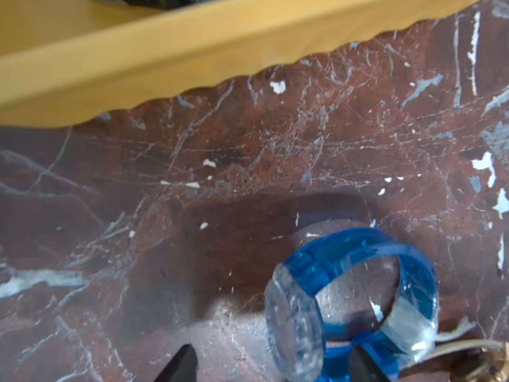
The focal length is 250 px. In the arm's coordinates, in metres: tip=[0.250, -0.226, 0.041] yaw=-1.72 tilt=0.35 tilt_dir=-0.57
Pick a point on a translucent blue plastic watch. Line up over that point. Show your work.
Translucent blue plastic watch: pixel (313, 366)
Going straight down, the gripper lands at: (272, 349)
Error right in the image ≈ 0.013 m
Error up in the image ≈ -0.001 m
Image right, in the arm's axes = (cos(yaw), sin(yaw)) = (cos(-1.72), sin(-1.72)) = (-0.149, -0.989)
Image up, in the arm's axes = (-sin(yaw), cos(yaw)) = (0.989, -0.149)
Move = error right * image right + error up * image up = 0.013 * (-0.149, -0.989) + (-0.001) * (0.989, -0.149) = (-0.003, -0.013) m
Goal = tip + move = (0.250, -0.226) + (-0.003, -0.013) = (0.247, -0.239) m
Distance to move = sqrt((-0.003)^2 + (-0.013)^2) = 0.013 m
Lined up before the move (within 0.02 m)? 0.013 < 0.02, so yes
